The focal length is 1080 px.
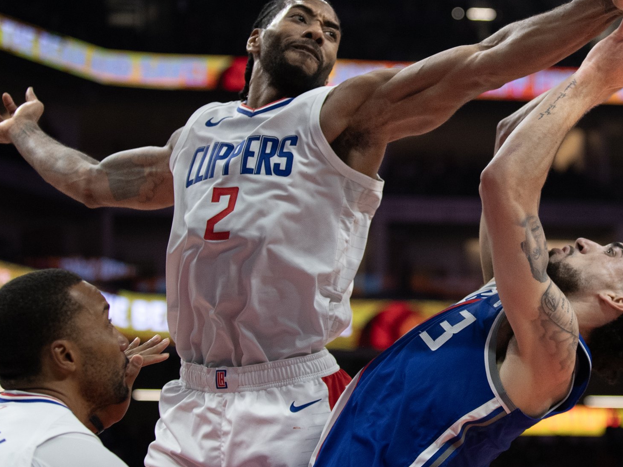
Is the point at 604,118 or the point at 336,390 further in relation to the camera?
the point at 604,118

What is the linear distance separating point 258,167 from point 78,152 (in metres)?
1.24

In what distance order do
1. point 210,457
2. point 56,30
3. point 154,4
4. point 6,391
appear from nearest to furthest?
1. point 6,391
2. point 210,457
3. point 56,30
4. point 154,4

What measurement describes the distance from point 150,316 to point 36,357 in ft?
54.9

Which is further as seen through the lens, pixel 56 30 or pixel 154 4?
pixel 154 4

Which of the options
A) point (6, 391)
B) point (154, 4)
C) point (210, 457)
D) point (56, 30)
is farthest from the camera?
point (154, 4)

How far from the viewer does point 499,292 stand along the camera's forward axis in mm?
2824

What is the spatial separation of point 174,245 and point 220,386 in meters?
0.50

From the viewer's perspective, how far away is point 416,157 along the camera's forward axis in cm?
2630

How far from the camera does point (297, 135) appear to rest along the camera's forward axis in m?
3.58

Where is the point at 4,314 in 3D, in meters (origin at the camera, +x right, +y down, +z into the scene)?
(-0.79, 0.21, 2.84)

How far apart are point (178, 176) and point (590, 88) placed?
1.48 metres

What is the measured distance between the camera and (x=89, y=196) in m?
4.29

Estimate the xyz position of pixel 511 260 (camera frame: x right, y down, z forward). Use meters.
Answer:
(0.52, 0.07, 2.79)

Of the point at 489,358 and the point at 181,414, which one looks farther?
the point at 181,414

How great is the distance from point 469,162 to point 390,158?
6.24 ft

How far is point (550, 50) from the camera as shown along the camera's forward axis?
3.26m

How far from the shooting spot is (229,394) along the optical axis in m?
3.48

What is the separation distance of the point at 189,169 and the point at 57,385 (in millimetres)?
1101

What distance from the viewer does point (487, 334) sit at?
3.02m

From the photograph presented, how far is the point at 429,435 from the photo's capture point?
9.37 feet

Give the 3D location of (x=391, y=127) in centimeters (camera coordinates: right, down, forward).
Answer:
(27, -35, 356)

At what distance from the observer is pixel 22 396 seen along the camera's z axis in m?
2.79
